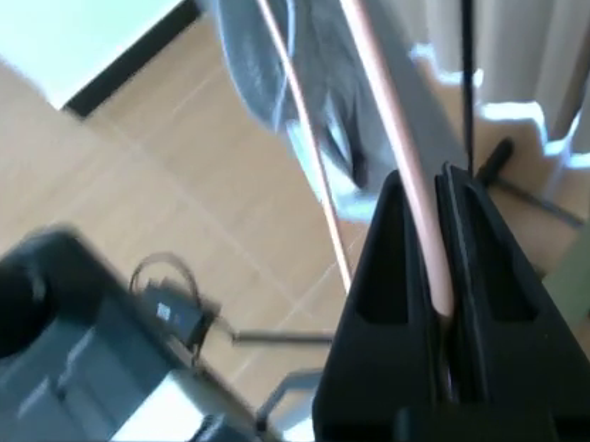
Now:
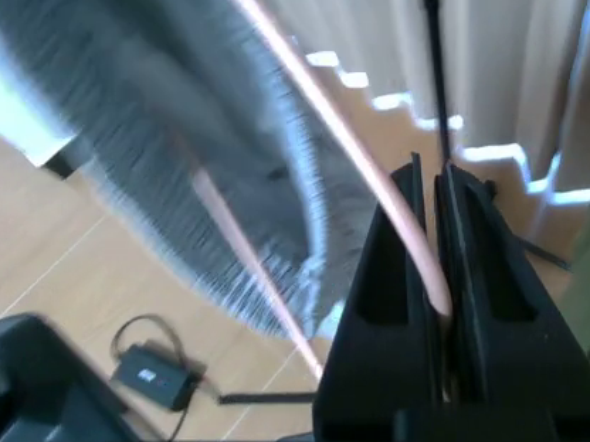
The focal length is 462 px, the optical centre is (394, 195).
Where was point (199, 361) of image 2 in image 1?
[214, 301]
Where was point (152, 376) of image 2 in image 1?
[169, 312]
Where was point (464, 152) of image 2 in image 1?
[484, 109]
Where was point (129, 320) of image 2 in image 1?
[148, 257]
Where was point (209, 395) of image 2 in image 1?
[222, 333]
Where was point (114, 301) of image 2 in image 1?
[132, 240]
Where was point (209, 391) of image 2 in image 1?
[222, 329]
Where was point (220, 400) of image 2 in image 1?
[233, 338]
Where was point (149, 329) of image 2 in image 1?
[166, 268]
